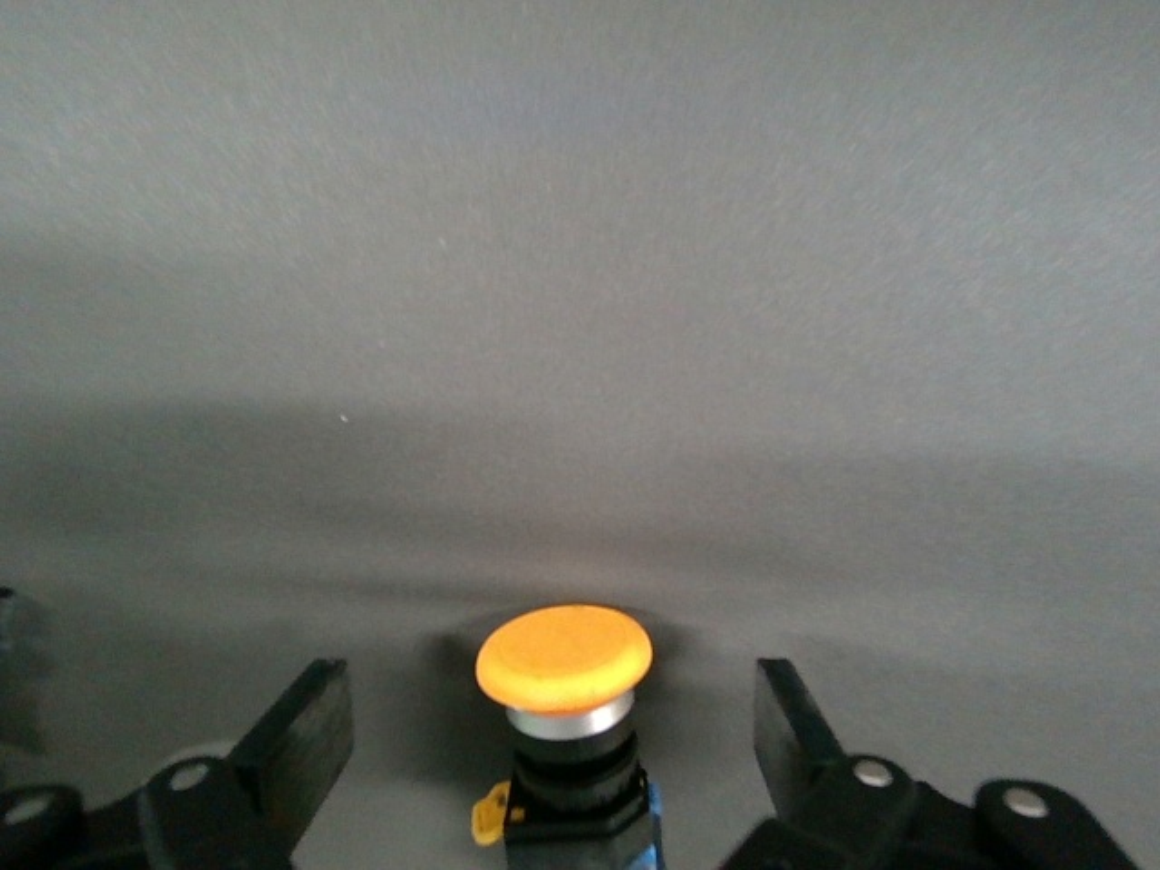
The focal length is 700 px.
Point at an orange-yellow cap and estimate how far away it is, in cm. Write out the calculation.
Pixel: (562, 658)
Opposite edges: (477, 660), (651, 660)
Apparent span = 651 − 477 = 174 px
True span ≈ 3.8 cm
Depth = focal length × true span / apparent span = 700 × 3.8 / 174 = 15.3 cm
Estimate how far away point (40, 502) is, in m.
0.175
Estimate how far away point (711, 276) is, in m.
0.163
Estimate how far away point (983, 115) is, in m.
0.157
